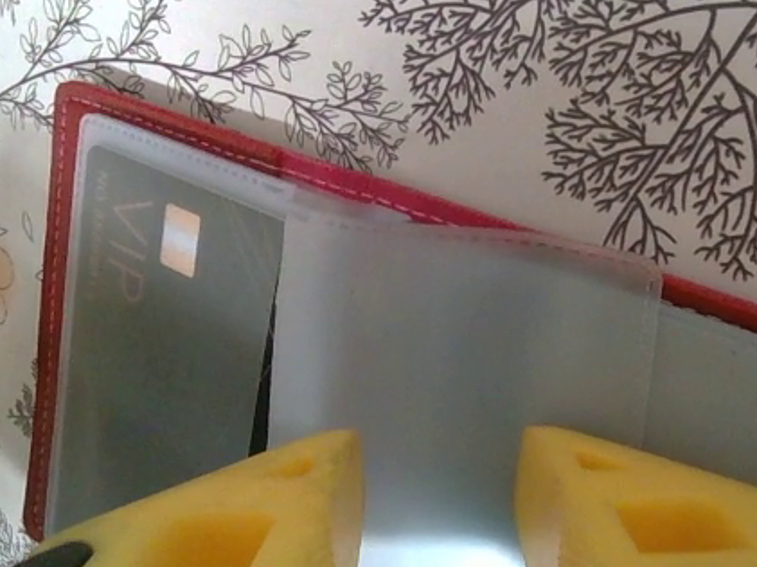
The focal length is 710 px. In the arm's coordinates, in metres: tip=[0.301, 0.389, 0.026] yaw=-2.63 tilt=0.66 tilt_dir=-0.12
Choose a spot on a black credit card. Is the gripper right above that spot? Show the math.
Black credit card: pixel (175, 260)
Going straight down, the gripper lands at: (464, 447)
Offset right in the image ≈ -0.055 m
Offset up in the image ≈ 0.023 m
Image right, in the arm's axes = (cos(yaw), sin(yaw)) = (cos(-2.63), sin(-2.63)) = (-0.872, -0.490)
Image up, in the arm's axes = (-sin(yaw), cos(yaw)) = (0.490, -0.872)
Move = offset right × image right + offset up × image up = -0.055 × (-0.872, -0.490) + 0.023 × (0.490, -0.872) = (0.059, 0.007) m
Target = tip + move = (0.301, 0.389) + (0.059, 0.007) = (0.360, 0.396) m
Distance to move = √(0.059² + 0.007²) = 0.059 m
Lined up (within 0.02 m)? 0.059 ≥ 0.02, so no
